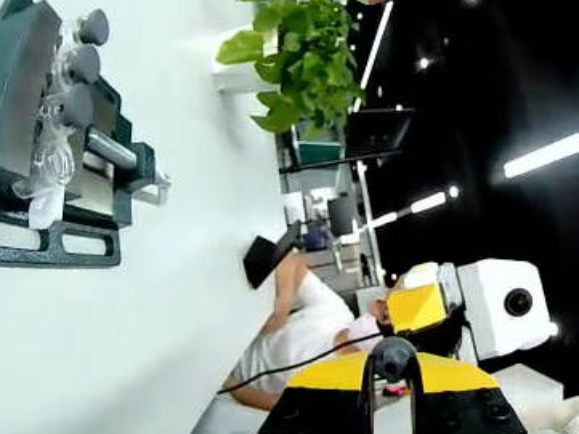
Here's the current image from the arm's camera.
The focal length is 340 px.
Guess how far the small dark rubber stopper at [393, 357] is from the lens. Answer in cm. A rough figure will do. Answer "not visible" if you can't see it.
about 11 centimeters

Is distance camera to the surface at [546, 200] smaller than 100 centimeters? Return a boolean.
false

